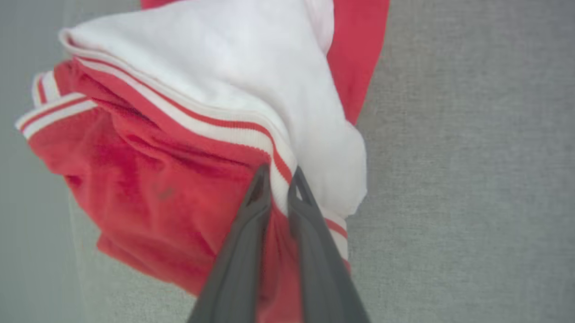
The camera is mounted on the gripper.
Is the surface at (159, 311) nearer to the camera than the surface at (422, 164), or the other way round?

surface at (422, 164)

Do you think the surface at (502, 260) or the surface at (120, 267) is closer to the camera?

surface at (502, 260)

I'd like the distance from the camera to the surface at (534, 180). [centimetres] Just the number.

13.3

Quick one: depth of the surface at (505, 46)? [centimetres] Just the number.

13.1

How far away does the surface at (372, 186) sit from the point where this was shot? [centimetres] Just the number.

14.5

